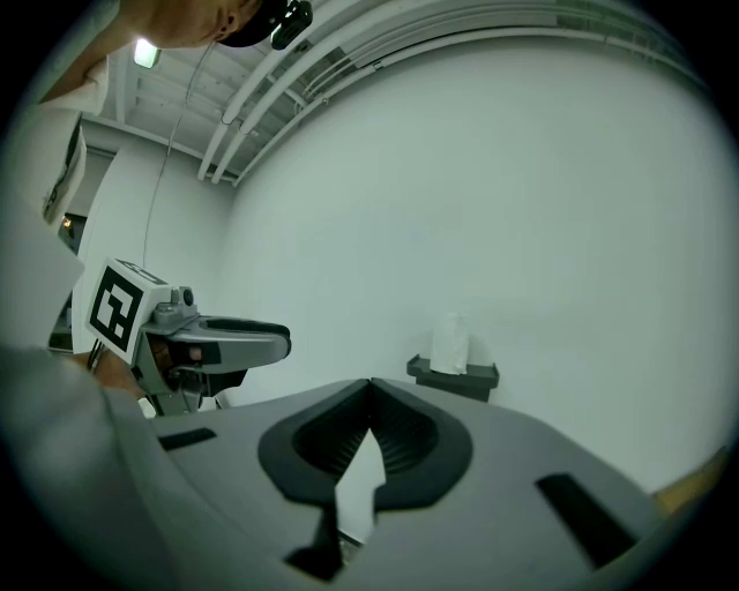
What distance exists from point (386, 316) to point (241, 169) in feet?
7.863

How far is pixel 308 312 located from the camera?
0.616m

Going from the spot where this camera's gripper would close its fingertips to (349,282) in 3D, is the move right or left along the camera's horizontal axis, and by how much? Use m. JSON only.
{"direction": "left", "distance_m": 0.054}

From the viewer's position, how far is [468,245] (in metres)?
0.361

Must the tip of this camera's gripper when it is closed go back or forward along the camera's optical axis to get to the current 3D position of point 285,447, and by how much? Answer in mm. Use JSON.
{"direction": "back", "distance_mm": 66}

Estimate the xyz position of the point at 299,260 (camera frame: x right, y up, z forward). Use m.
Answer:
(-0.284, 0.132, 0.680)

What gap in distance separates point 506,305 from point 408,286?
0.226 m

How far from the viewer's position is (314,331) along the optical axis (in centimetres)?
58.9

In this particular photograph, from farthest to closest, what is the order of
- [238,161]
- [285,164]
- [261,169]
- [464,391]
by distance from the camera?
1. [238,161]
2. [261,169]
3. [285,164]
4. [464,391]

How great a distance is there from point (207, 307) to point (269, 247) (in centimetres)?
130.1

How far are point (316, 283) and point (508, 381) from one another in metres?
0.616

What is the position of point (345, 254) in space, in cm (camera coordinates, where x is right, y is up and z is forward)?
(-7.5, 12.2, 54.9)

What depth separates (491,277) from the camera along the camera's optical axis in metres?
0.329

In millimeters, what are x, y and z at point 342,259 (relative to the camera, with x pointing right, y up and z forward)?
(-87, 108, 554)

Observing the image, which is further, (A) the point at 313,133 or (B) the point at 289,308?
(A) the point at 313,133

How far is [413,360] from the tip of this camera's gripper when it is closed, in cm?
28.6

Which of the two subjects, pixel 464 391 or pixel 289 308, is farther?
pixel 289 308

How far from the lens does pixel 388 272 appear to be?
0.461m

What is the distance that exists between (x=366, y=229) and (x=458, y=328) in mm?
386

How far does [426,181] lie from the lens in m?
0.428

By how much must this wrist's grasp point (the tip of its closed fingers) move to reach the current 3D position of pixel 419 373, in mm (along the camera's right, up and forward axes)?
(100, -96, 192)

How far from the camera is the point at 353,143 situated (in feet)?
1.997

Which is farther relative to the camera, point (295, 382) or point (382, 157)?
point (295, 382)

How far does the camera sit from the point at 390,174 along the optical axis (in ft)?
1.616

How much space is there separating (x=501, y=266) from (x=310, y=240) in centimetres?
63.6

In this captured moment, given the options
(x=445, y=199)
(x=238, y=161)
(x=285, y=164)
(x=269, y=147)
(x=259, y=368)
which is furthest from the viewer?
(x=238, y=161)

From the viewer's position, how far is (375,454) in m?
0.410
